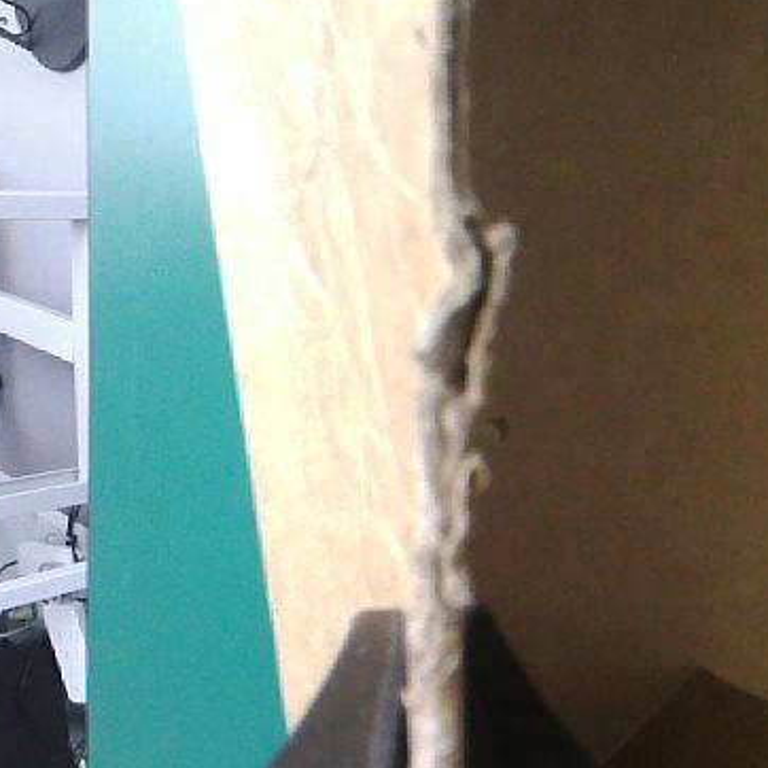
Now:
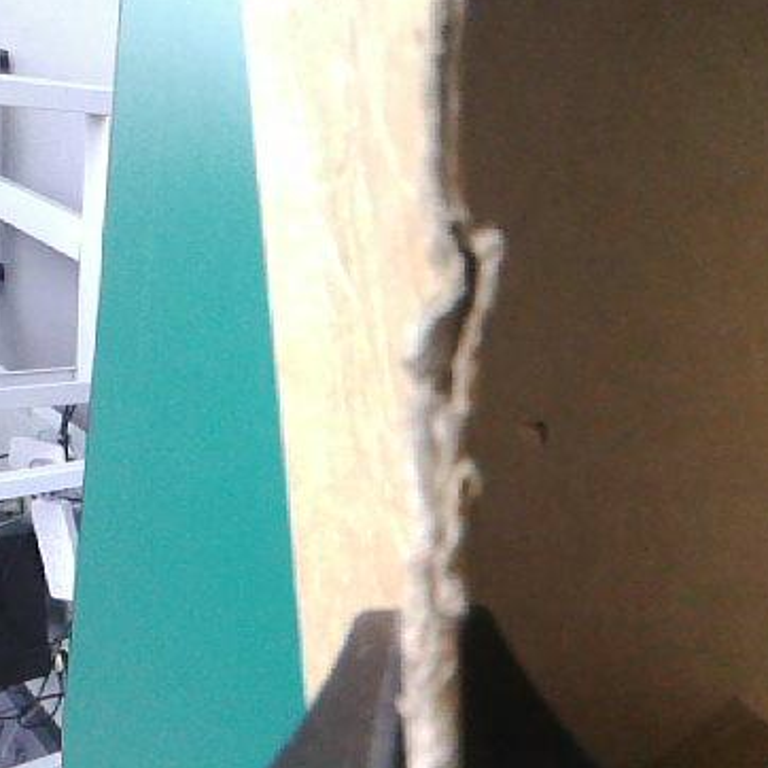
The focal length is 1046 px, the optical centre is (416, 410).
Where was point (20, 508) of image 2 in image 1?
[32, 613]
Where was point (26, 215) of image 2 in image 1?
[18, 323]
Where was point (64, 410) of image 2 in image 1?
[70, 511]
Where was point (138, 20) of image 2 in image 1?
[105, 132]
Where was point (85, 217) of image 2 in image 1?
[76, 319]
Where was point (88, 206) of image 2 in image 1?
[77, 308]
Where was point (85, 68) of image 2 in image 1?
[67, 176]
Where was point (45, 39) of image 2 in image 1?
[26, 152]
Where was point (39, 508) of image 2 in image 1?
[51, 612]
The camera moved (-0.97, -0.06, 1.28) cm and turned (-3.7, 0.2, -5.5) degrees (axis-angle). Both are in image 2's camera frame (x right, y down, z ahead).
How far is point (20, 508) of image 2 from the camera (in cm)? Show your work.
Same point in image 1: (32, 613)
Lens distortion: small
Corrected for the turn = (32, 613) rotated by (3.7, -0.2, 5.5) degrees = (17, 507)
Shift in x = 17 - 20 = -3 px, too small to triangulate
Estimated depth: about 277.6 cm
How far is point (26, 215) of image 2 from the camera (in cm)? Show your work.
Same point in image 1: (18, 323)
Lens distortion: small
Corrected for the turn = (18, 323) rotated by (3.7, -0.2, 5.5) degrees = (24, 216)
Shift in x = 24 - 26 = -2 px, too small to triangulate
Estimated depth: about 263.3 cm
